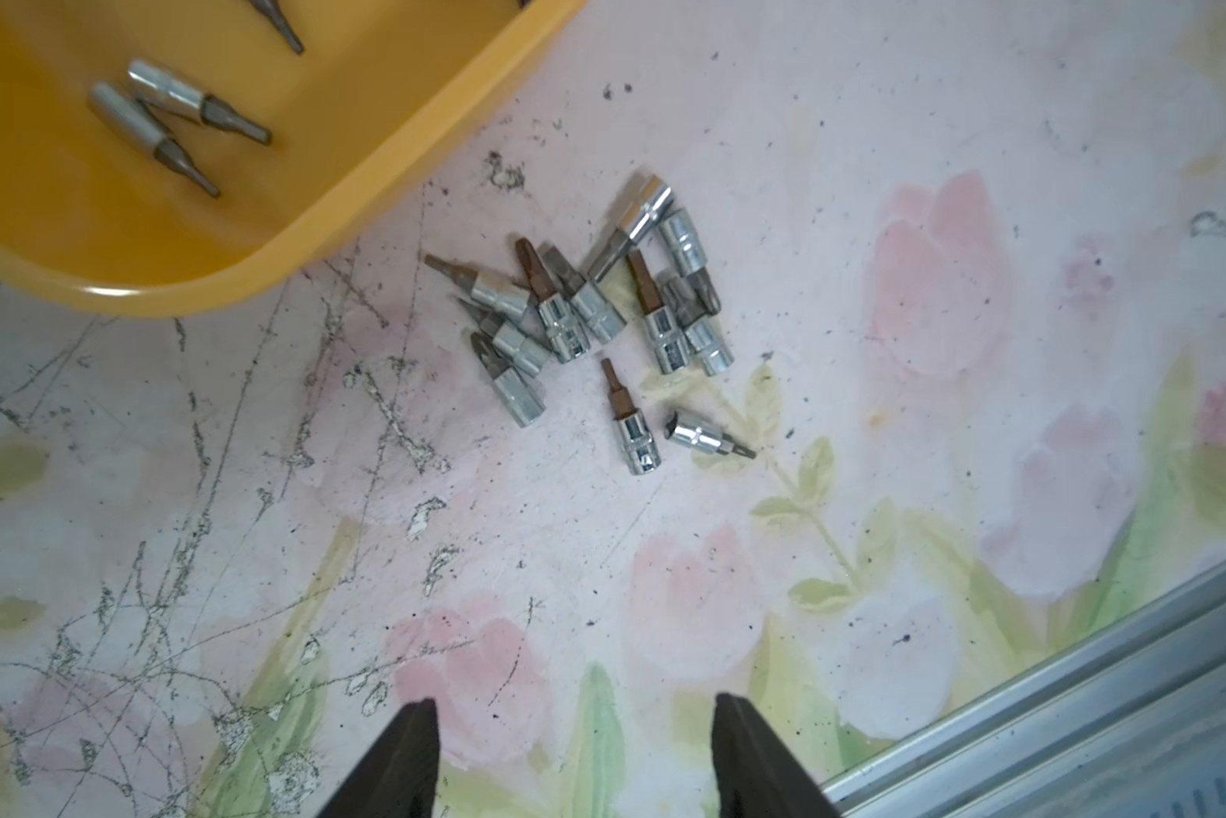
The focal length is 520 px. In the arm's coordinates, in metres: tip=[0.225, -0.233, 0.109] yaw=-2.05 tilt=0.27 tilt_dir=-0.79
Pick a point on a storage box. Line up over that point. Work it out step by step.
Storage box: at (115, 293)
Spot straight below the gripper: (552, 524)
Gap right in the picture ≈ -0.085 m
Gap up in the picture ≈ 0.073 m
Picture right, in the arm's axes = (cos(yaw), sin(yaw)) = (cos(-2.05), sin(-2.05)) = (-0.461, -0.887)
Picture up, in the arm's axes = (-sin(yaw), cos(yaw)) = (0.887, -0.461)
Move = gap right * picture right + gap up * picture up = -0.085 * (-0.461, -0.887) + 0.073 * (0.887, -0.461) = (0.104, 0.042) m
Goal = tip + move = (0.225, -0.233) + (0.104, 0.042) = (0.329, -0.191) m
Length of the move = sqrt(0.104^2 + 0.042^2) = 0.112 m
Lined up before the move (within 0.02 m)? 0.112 >= 0.02, so no
